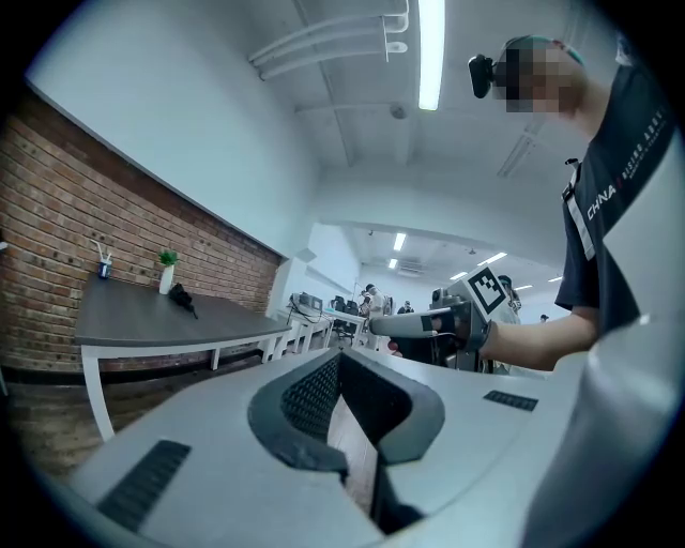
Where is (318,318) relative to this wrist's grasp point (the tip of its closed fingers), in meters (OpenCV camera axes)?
(-0.282, 0.519, 1.732)

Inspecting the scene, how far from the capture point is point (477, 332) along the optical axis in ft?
0.50

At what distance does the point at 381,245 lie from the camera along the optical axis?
494.9 cm

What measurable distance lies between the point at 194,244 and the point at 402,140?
107.07 inches

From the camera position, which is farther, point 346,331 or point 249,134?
point 346,331

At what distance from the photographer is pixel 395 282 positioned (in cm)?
572.5

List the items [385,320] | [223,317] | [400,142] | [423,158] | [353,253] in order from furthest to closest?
[353,253] → [423,158] → [400,142] → [223,317] → [385,320]

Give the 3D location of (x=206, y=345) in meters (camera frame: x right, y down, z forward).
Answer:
(-0.576, 0.321, 0.530)

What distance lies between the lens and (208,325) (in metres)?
0.66

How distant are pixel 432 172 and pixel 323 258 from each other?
2.55 meters

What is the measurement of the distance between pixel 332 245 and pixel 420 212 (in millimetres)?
2181

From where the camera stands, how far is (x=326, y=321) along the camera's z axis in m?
2.06

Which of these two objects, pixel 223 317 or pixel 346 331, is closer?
pixel 223 317

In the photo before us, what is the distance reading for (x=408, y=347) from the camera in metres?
0.20

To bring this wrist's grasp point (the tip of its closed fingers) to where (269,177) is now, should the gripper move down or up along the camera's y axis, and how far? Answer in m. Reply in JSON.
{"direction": "up", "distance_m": 1.056}

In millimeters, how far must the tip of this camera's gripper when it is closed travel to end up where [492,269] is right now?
229

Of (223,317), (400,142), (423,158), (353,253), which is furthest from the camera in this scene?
(353,253)

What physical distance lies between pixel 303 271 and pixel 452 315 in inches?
96.13

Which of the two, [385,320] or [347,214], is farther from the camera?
[347,214]

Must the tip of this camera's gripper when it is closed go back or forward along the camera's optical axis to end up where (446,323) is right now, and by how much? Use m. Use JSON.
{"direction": "forward", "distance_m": 0.068}

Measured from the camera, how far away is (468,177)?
1.91 m

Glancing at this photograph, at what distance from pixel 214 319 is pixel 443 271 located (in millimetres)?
6257

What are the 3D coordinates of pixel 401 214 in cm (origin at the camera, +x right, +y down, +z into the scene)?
(80.9, -74.5, 203.8)

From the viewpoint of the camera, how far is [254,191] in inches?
54.44

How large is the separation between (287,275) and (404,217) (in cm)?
175.9

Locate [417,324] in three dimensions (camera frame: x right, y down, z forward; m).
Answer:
(0.091, 0.066, 0.177)

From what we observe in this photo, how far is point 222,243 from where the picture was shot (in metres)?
1.30
